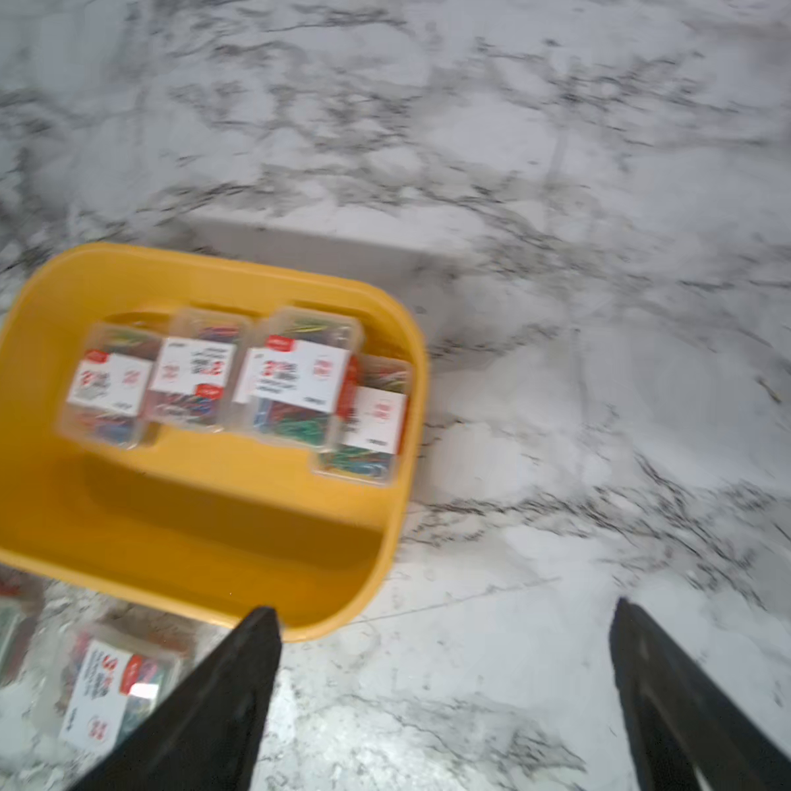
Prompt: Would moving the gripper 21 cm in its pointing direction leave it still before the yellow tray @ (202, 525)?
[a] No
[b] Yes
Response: [a]

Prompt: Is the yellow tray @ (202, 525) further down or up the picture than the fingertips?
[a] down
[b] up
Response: [b]

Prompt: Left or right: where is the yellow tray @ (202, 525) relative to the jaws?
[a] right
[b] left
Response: [b]

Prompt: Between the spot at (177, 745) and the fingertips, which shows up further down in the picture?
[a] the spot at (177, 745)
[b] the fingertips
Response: [a]

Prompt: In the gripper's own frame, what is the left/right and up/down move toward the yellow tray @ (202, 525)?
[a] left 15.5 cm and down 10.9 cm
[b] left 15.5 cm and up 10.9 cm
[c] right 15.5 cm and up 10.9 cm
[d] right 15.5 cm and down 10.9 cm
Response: [a]

